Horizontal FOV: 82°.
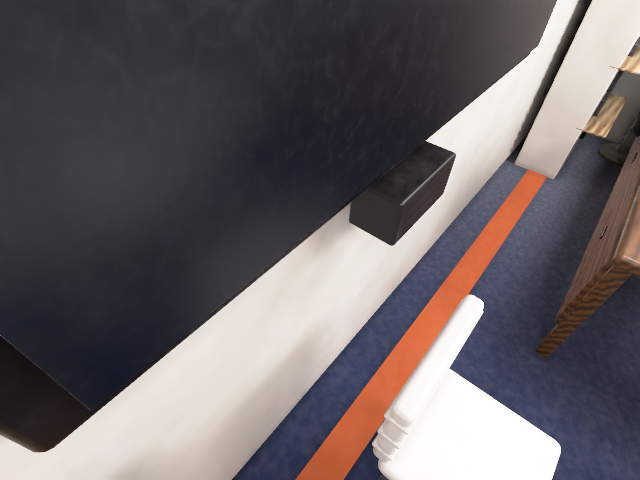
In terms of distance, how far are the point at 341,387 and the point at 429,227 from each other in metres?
1.00

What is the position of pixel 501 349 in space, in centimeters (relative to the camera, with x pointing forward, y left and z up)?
(192.6, -94.9, -57.2)

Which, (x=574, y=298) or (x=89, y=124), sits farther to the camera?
(x=574, y=298)

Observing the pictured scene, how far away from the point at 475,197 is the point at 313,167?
250.2 centimetres

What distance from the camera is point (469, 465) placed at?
44.53 inches

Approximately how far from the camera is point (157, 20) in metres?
0.31

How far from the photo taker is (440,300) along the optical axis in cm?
211.8

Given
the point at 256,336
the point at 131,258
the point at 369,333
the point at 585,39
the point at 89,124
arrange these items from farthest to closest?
1. the point at 585,39
2. the point at 369,333
3. the point at 256,336
4. the point at 131,258
5. the point at 89,124

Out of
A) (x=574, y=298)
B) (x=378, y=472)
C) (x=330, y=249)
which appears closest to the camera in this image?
(x=330, y=249)

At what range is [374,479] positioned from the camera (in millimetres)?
1511

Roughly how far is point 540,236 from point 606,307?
588 mm

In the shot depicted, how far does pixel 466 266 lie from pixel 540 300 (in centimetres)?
44.2

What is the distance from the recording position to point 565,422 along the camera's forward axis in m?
1.68

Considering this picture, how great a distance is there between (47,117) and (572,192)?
3.38 metres

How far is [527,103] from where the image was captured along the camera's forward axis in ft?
8.78

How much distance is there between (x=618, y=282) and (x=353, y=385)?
118.9 cm

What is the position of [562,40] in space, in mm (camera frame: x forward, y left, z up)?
(2562, -1686, 1387)

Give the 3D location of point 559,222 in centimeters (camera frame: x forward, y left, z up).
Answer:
(261.7, -170.1, 12.4)

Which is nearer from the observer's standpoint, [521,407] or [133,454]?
[133,454]

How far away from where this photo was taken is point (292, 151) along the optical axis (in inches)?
21.08

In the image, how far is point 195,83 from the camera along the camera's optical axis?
1.186ft

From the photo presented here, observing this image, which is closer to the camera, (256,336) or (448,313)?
(256,336)

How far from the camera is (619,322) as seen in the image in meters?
2.06
